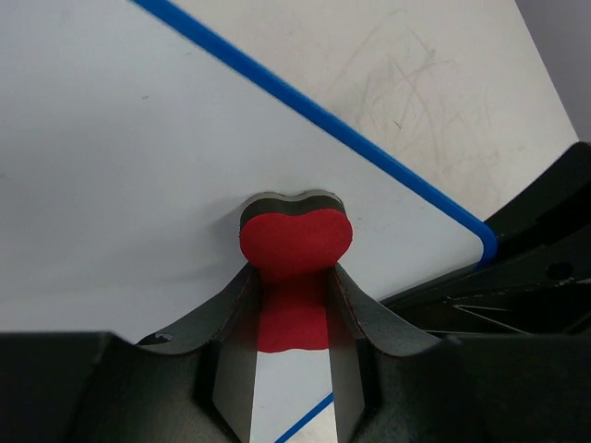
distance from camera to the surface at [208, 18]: 31.5 cm
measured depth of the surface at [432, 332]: 17.2 cm
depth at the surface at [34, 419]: 3.0 cm
